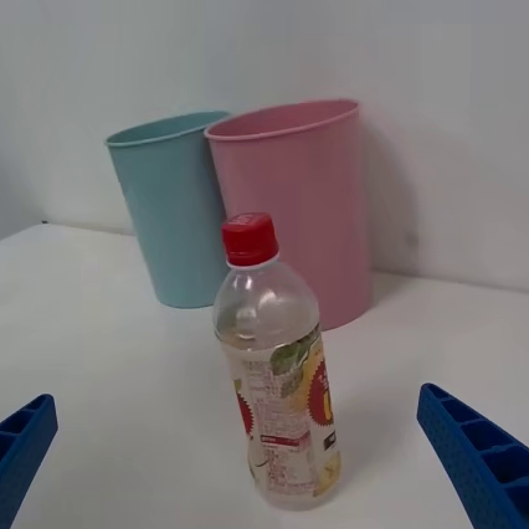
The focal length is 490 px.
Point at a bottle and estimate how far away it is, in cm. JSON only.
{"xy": [275, 369], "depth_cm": 29.3}
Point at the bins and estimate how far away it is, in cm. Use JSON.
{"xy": [277, 200], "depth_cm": 47.6}
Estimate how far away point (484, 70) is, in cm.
46.4
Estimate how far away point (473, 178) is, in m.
0.515
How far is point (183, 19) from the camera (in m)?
0.645
